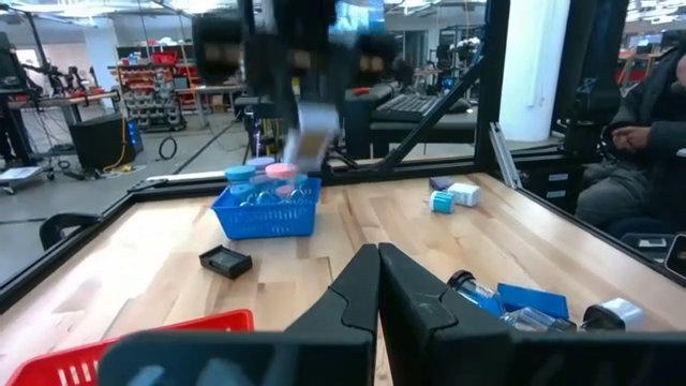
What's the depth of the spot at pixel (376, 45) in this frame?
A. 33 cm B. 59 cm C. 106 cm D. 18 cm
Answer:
A.
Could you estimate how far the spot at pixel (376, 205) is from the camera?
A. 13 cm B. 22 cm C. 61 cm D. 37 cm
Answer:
C.
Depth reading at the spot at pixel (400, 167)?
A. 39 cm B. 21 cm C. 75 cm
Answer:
C.
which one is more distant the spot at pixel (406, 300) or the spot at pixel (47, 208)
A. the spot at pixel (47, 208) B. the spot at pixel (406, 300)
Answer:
A.
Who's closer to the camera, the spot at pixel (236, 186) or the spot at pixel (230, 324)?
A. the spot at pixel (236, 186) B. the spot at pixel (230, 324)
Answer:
B.
